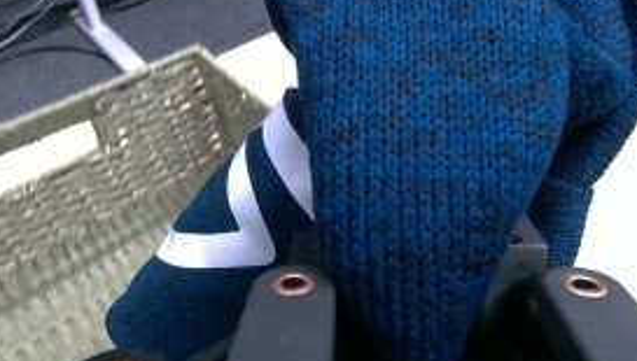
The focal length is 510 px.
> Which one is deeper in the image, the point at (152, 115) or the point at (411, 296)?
the point at (152, 115)
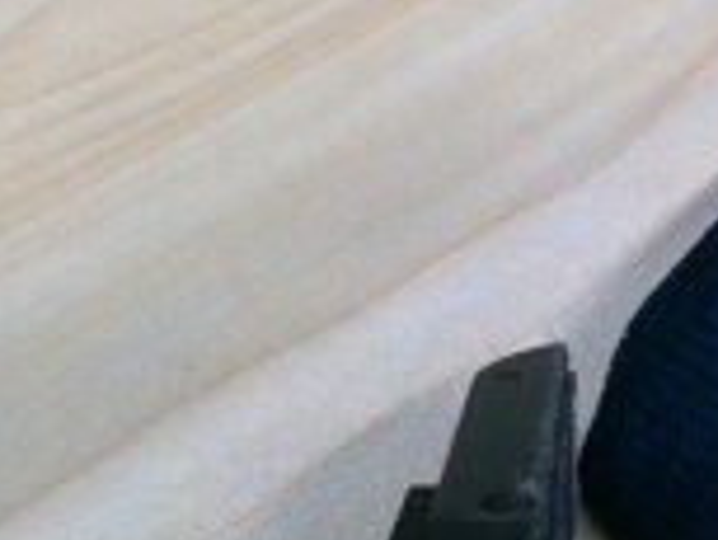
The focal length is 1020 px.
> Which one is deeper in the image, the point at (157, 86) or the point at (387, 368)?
the point at (157, 86)
